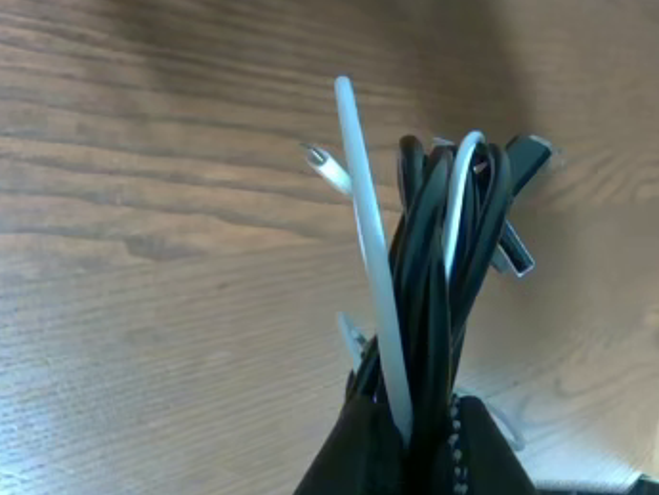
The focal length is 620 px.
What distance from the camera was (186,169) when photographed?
288 mm

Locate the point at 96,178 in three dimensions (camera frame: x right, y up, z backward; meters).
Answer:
(-0.092, 0.028, -0.264)

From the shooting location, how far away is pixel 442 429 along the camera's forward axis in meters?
0.09

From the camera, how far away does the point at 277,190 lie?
0.33 meters

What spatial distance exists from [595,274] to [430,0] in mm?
389

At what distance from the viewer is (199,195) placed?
296 mm

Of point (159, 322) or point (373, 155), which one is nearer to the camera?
point (159, 322)

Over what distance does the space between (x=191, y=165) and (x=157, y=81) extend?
0.04 m

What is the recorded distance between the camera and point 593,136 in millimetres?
558

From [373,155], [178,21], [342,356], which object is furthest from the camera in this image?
[342,356]

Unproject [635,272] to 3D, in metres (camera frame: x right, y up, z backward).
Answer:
(0.372, -0.031, -0.715)

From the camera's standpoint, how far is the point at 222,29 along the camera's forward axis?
0.28 m

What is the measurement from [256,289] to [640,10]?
1.624 ft

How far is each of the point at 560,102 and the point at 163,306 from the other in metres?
0.37

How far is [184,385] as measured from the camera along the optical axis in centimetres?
31.6

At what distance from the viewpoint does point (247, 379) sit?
0.34 meters

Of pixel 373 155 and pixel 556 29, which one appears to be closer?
pixel 373 155

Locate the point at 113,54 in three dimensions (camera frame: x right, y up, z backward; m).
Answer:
(-0.084, 0.077, -0.255)

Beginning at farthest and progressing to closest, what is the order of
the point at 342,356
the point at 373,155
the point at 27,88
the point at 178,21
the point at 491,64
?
the point at 491,64, the point at 342,356, the point at 373,155, the point at 178,21, the point at 27,88

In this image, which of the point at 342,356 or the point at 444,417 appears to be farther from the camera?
the point at 342,356

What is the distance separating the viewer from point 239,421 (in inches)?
13.61

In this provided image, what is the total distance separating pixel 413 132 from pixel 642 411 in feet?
2.31

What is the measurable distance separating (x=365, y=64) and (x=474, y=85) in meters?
0.11
